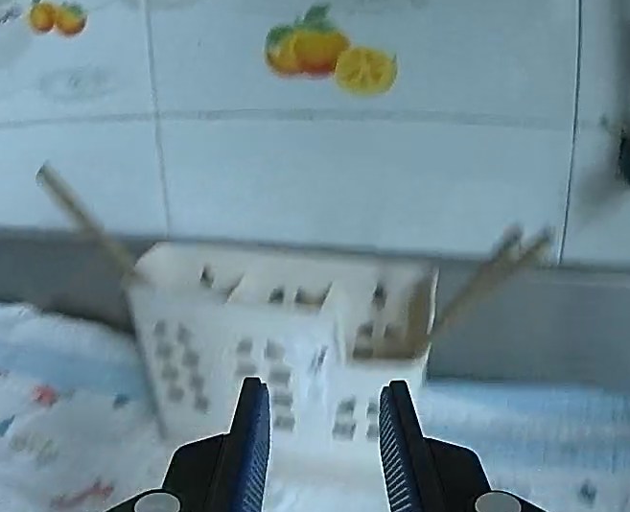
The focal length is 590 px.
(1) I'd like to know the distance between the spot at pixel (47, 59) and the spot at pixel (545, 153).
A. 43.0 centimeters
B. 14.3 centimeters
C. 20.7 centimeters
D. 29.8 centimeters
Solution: A.
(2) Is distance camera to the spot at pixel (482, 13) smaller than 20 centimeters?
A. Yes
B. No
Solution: B.
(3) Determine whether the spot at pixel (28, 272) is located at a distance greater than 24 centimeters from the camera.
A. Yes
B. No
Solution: A.
